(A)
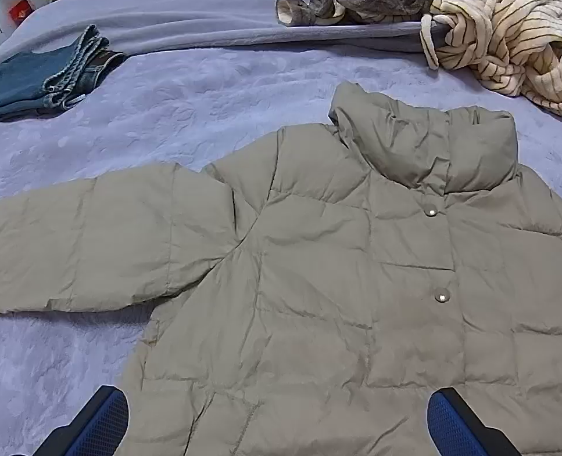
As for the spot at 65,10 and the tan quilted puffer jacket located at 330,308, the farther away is the spot at 65,10.
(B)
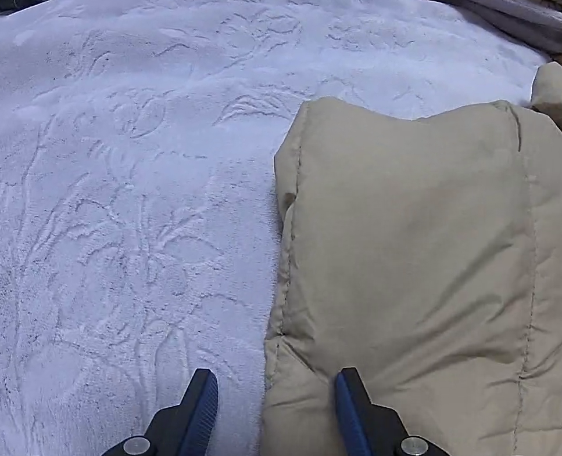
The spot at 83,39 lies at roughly 18.5 centimetres from the camera.
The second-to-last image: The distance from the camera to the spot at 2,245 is 32.4 centimetres.
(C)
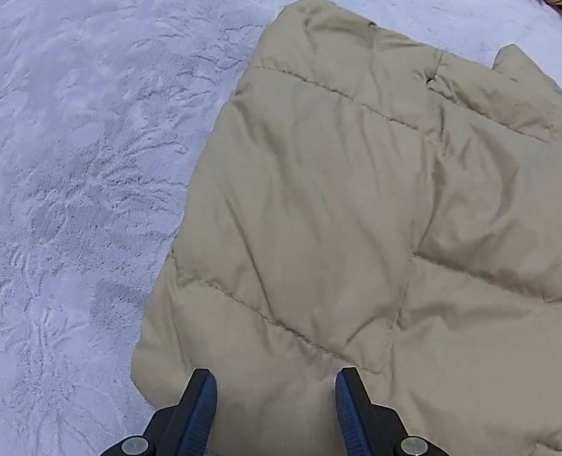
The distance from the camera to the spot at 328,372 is 13.1 centimetres.
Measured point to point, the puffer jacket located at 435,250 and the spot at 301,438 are 10.1 centimetres apart.
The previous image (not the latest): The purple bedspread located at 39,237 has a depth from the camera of 11.9 centimetres.
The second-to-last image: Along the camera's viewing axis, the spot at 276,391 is 10.1 centimetres out.
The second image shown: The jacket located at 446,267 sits 11.2 centimetres from the camera.
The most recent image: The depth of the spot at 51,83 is 22.3 centimetres.
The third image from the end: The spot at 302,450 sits 22.1 centimetres from the camera.
